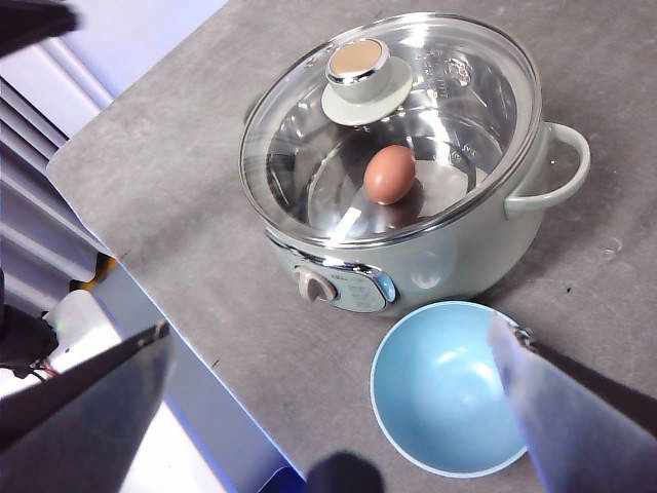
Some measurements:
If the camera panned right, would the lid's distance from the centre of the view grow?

no

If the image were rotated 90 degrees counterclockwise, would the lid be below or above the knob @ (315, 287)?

above

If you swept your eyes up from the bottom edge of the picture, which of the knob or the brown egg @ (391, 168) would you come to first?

the knob

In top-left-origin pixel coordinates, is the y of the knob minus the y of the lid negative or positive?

positive

